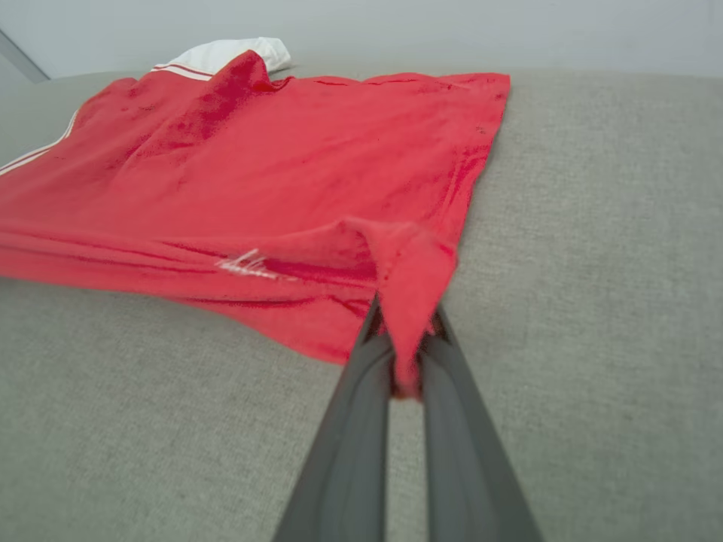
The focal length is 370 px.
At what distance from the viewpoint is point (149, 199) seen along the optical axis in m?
0.27

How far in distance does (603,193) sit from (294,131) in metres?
0.22

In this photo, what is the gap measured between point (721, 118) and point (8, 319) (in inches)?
19.89

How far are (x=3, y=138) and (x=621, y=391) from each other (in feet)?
2.08

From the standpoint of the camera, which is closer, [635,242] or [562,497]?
[562,497]

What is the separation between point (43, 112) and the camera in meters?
0.46

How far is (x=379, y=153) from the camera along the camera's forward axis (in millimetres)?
246

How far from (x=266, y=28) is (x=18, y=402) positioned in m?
0.53

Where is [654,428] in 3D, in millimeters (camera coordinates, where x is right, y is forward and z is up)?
(121, 138, -66)

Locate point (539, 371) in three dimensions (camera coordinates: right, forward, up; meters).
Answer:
(0.081, 0.160, -0.046)

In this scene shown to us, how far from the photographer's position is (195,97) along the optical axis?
327 mm

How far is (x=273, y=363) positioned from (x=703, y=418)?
0.20m

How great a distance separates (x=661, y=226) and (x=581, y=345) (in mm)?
88

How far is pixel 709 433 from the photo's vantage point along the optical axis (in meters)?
0.13

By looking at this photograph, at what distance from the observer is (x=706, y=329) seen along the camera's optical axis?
0.15m

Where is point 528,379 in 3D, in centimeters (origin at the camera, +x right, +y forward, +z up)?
(7.5, 16.0, -4.9)

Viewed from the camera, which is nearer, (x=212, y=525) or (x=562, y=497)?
(x=562, y=497)

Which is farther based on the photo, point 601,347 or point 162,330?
point 162,330

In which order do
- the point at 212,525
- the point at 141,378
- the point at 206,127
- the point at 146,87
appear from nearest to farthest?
1. the point at 212,525
2. the point at 141,378
3. the point at 206,127
4. the point at 146,87

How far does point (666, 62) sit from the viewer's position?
36.8cm

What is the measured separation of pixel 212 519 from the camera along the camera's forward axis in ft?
0.55

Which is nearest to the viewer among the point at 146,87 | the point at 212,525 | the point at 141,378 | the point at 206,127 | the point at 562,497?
the point at 562,497

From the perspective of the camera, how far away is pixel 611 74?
0.27 metres
